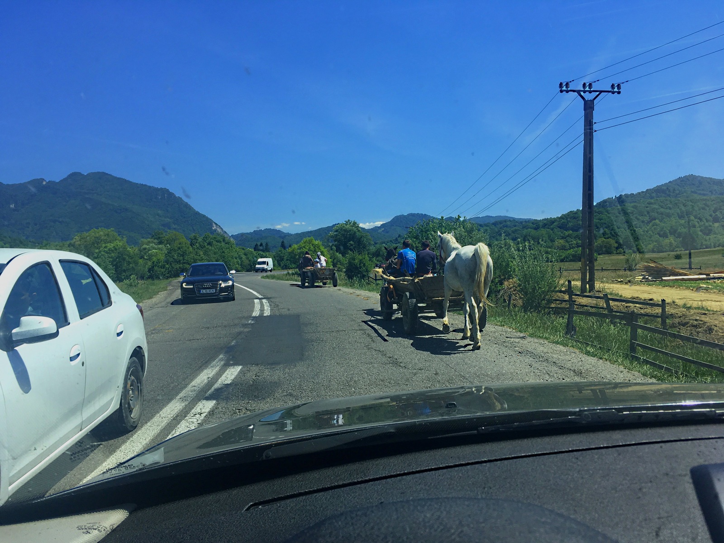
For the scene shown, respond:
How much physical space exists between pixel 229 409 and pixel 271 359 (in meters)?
2.77

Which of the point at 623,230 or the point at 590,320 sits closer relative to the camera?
the point at 590,320

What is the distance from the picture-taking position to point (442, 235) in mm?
11492

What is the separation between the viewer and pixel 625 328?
12.0m

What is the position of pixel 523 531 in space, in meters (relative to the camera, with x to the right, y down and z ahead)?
(0.48, 0.76, 1.42)

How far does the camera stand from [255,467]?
6.77 ft

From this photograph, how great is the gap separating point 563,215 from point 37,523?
36.4 m

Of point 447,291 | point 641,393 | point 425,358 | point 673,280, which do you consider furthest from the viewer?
point 673,280

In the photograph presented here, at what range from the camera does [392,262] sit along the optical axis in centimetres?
1380

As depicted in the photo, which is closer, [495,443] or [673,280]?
[495,443]

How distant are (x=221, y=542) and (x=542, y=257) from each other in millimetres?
15558

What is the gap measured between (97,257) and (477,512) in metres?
44.9

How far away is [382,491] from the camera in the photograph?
5.92 ft

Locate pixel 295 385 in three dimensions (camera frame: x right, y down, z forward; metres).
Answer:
(-0.89, 1.53, 6.46)

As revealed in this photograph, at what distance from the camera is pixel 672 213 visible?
2877 centimetres

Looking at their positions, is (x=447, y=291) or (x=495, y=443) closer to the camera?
(x=495, y=443)

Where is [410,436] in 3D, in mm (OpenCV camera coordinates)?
(220, 754, 2199)

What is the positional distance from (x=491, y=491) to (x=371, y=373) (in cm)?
532

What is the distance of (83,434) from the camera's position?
3625 mm

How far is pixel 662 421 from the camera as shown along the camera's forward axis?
2207 millimetres

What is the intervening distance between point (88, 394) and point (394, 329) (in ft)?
26.7

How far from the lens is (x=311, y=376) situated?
274 inches

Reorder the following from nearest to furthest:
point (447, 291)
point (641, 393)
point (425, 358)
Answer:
point (641, 393)
point (425, 358)
point (447, 291)
